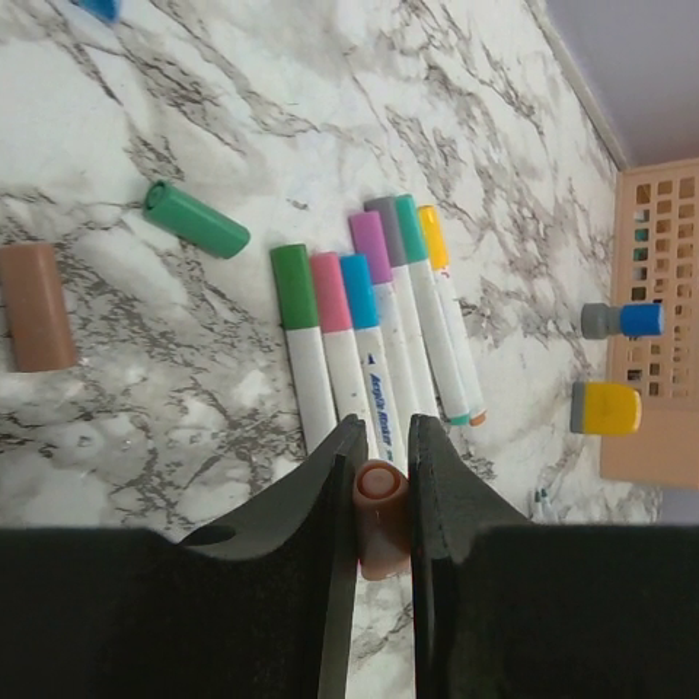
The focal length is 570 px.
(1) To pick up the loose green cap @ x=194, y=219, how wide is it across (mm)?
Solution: 12 mm
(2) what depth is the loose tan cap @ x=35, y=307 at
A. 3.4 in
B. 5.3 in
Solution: B. 5.3 in
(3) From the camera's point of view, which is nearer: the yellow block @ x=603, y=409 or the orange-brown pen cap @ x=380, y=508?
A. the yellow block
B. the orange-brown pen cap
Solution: B. the orange-brown pen cap
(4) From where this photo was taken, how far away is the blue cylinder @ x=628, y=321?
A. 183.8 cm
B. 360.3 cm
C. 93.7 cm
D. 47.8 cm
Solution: D. 47.8 cm
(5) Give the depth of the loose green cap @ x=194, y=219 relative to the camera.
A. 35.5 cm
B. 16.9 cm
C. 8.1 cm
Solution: B. 16.9 cm
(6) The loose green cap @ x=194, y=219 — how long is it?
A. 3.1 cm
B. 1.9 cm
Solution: A. 3.1 cm
